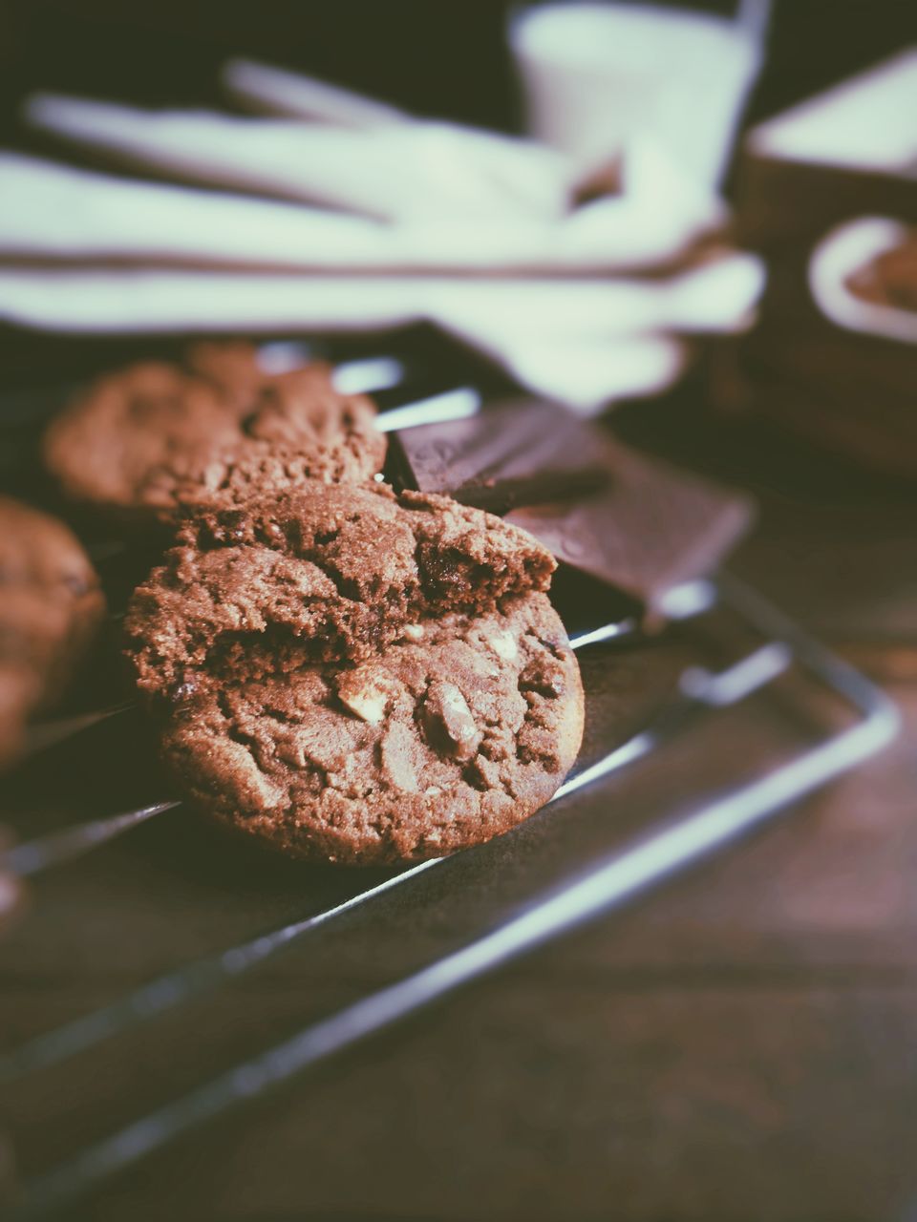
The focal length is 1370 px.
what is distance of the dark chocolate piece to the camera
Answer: 10 in
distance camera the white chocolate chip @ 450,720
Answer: 8 in
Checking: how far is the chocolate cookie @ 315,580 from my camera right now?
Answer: 8 in
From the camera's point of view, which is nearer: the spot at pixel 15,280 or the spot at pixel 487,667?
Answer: The spot at pixel 487,667
